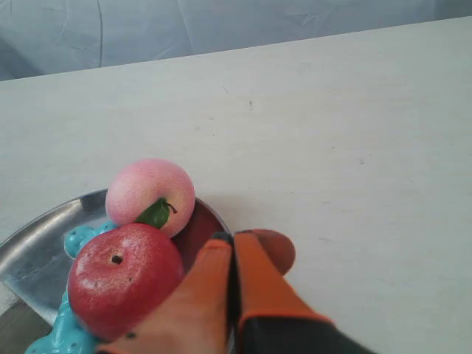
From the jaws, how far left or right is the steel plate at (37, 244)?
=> left by 0.193 meters
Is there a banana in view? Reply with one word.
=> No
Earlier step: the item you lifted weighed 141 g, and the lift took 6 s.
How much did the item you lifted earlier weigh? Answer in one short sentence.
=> It weighed 141 g.
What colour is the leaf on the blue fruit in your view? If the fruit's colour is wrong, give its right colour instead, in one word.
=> Pink
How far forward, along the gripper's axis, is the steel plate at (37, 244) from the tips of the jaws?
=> 0.214 meters
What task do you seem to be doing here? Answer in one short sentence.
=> I seem to be picking up items from the table and putting them in a metal dish, or taking them out of it.
